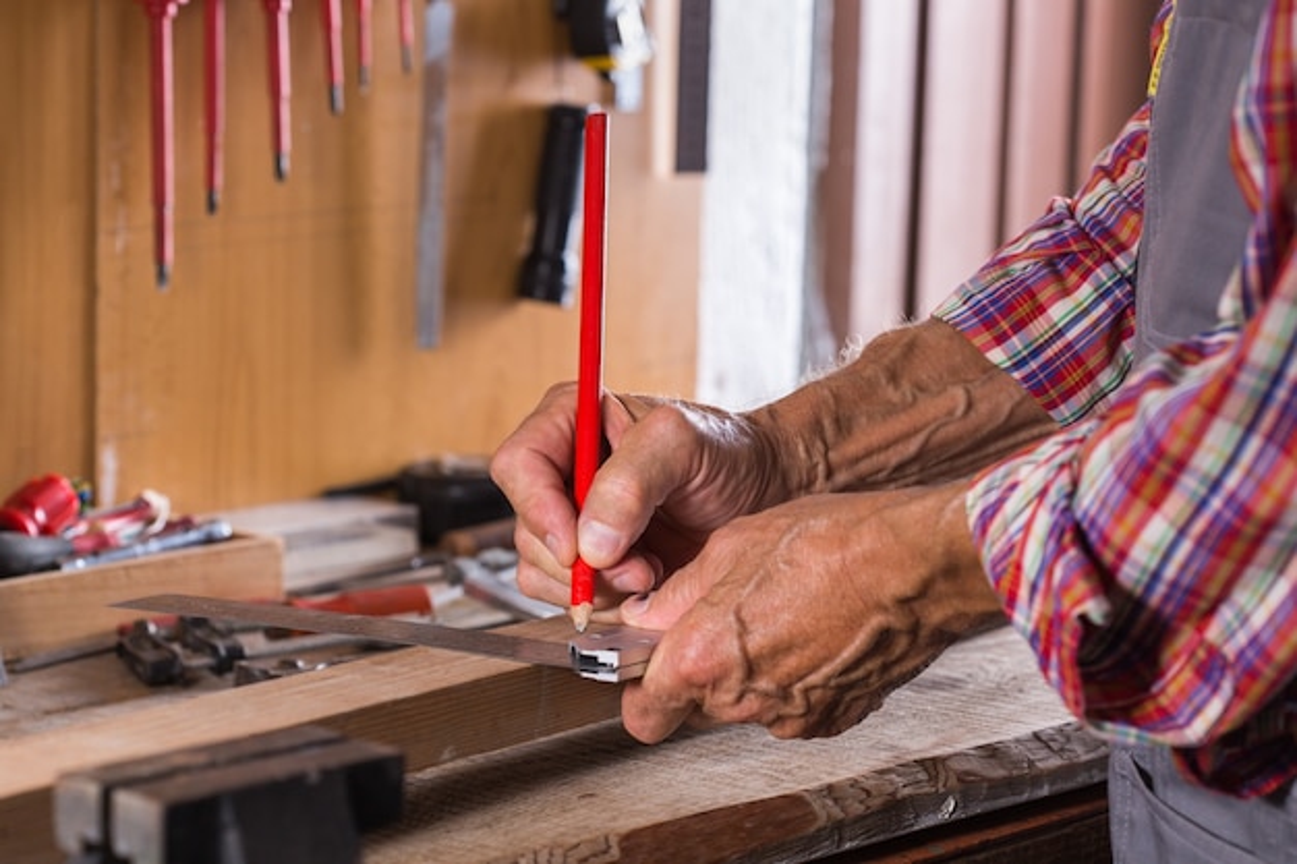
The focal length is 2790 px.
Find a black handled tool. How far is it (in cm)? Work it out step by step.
Location: (556, 210)
Edge pixels: (545, 301), (568, 106)
Span in pixels = sqrt((568 - 545)**2 + (301 - 106)**2) = 196 px
True span ~ 10.9 cm
Distance = focal length * true span / span in pixels = 2790 * 10.9 / 196 = 155.2 cm
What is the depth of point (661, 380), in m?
1.685
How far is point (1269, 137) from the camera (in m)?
0.853
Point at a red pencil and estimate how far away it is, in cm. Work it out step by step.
Location: (589, 347)
Edge pixels: (581, 628), (597, 114)
Span in pixels = sqrt((597 - 581)**2 + (628 - 114)**2) = 514 px
True span ~ 19.1 cm
Distance = focal length * true span / span in pixels = 2790 * 19.1 / 514 = 103.7 cm
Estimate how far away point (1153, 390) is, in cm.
85.7
